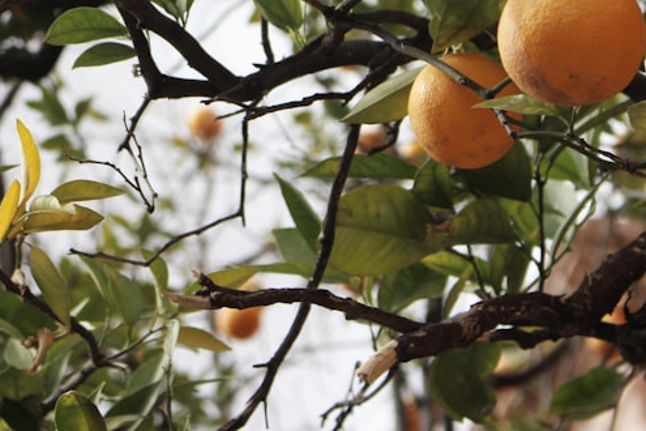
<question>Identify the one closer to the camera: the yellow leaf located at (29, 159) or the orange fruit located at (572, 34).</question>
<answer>the orange fruit</answer>
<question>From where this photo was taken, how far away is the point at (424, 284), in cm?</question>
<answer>122.0 centimetres</answer>
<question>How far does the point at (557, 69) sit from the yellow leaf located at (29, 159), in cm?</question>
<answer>32.4 centimetres</answer>
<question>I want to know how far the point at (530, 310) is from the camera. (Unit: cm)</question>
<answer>103.3 centimetres</answer>
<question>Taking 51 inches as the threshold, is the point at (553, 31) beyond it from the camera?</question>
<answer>nope</answer>
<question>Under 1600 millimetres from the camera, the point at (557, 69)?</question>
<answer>yep</answer>
